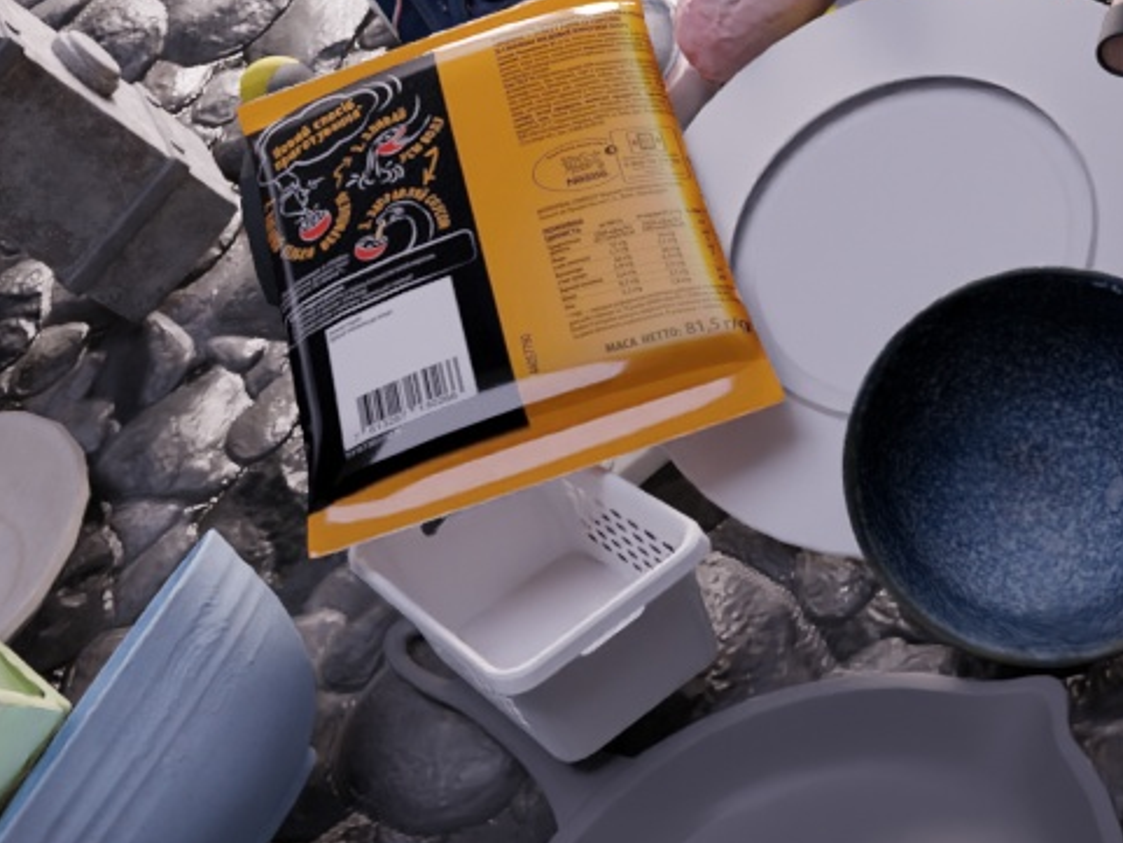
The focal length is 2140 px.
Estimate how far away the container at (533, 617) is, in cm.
69.6
